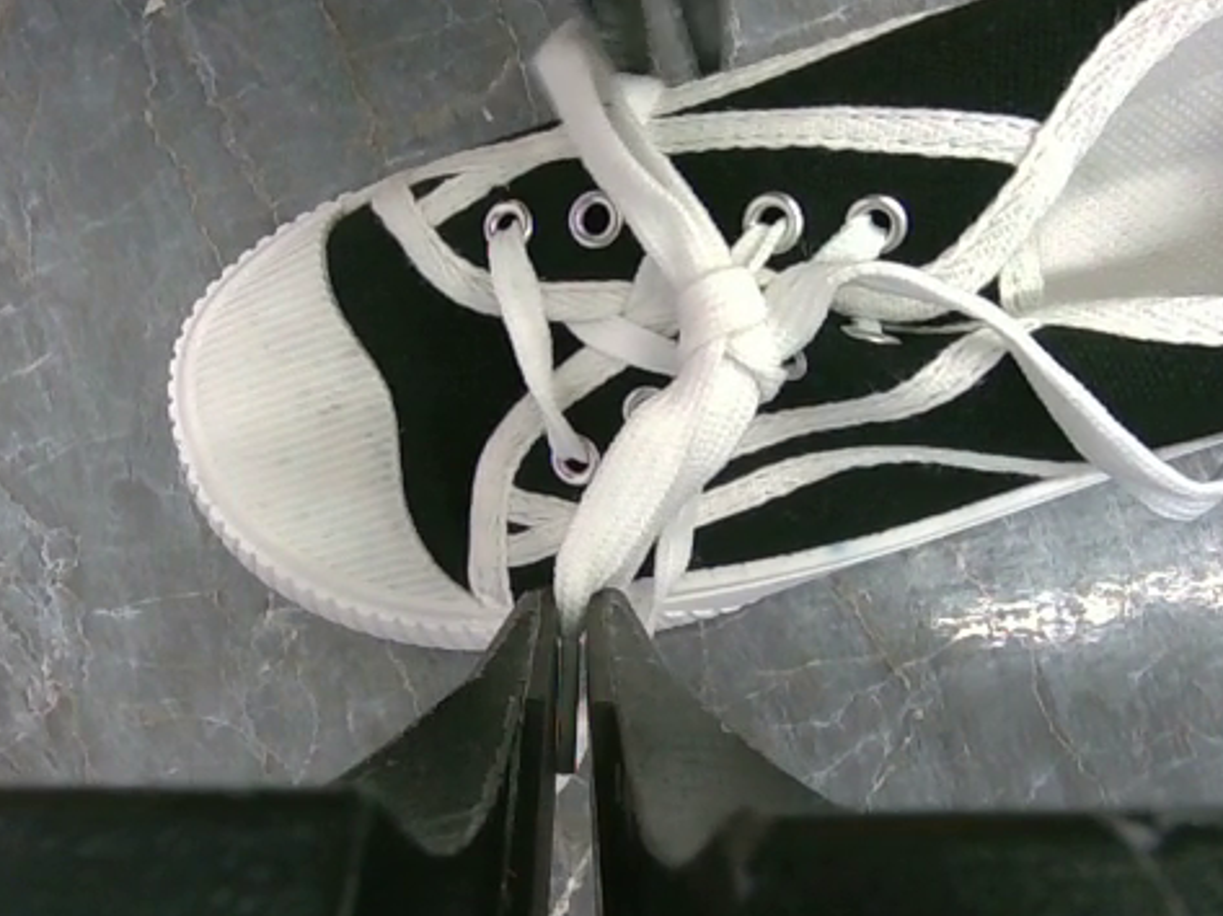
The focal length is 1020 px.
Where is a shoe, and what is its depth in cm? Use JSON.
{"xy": [738, 335], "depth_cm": 13.6}
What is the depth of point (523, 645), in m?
0.122
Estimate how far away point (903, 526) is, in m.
0.167
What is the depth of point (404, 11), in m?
0.217
